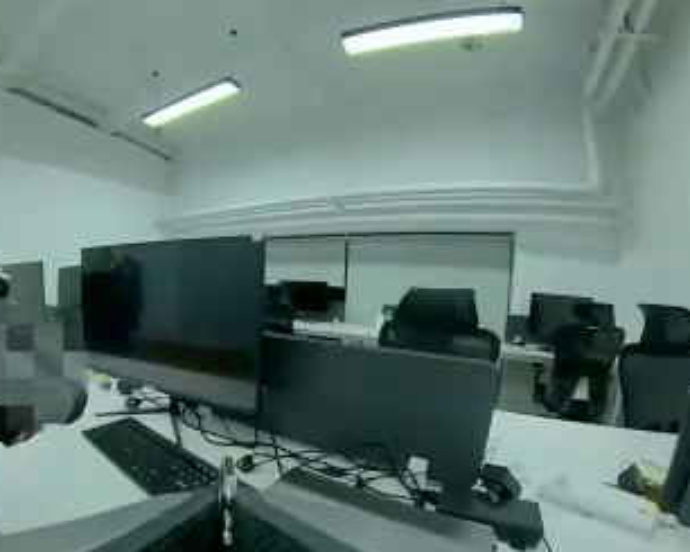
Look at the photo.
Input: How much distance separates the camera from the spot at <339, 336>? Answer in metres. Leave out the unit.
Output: 3.49
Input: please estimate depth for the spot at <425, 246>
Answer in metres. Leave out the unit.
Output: 3.87
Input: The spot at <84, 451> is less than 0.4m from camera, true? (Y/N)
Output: N
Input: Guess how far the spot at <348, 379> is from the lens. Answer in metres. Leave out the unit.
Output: 0.68
